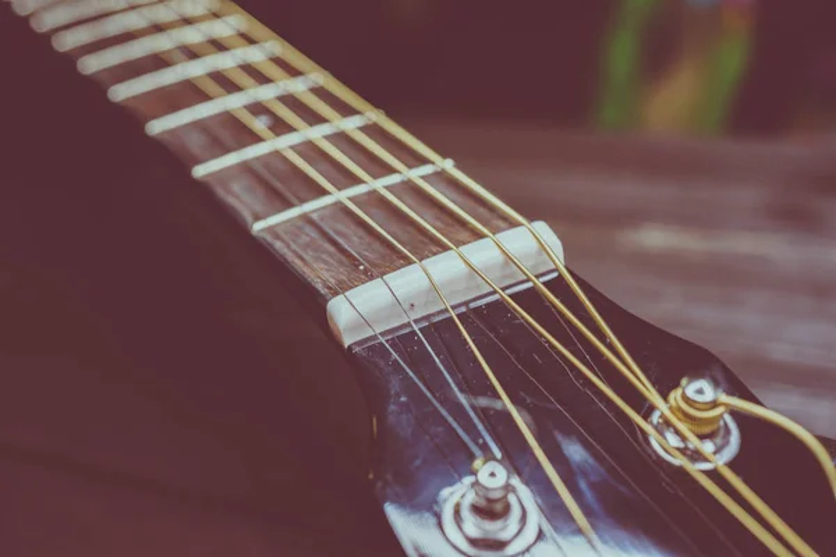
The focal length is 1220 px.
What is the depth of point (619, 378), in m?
0.20
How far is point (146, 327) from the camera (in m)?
0.29
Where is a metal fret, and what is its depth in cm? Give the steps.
Position in the image: (347, 195)
Edge pixels: (251, 227), (452, 160)
Size in the image = sqrt((452 - 251)^2 + (227 - 160)^2) = 212 px
True size ≈ 4.1 cm
Depth = focal length * true size / size in the image = 1220 * 4.1 / 212 = 23.6 cm
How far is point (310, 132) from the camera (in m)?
0.26
